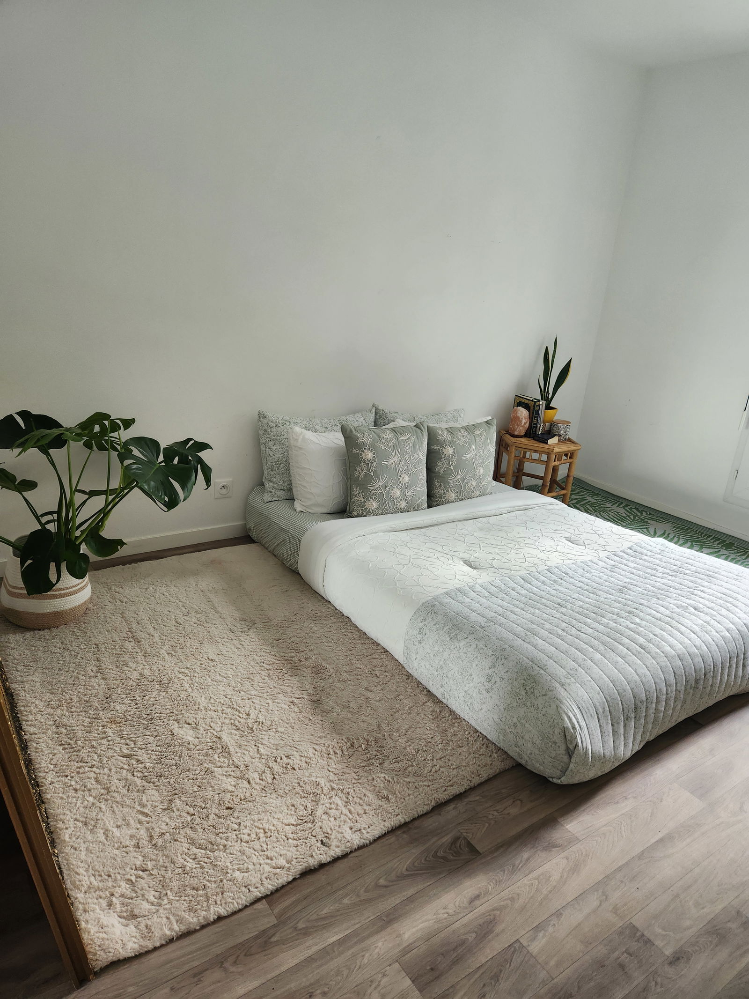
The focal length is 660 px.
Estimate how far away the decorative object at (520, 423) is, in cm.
384.0
